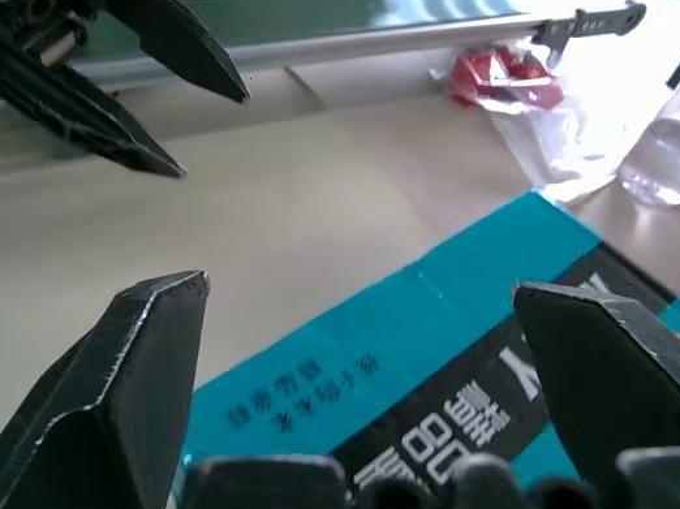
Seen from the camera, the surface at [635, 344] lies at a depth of 2.7 inches.
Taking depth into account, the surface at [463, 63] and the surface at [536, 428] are 14.4 inches apart.
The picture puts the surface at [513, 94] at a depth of 18.2 inches.
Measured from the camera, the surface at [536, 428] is 7.7 inches away.
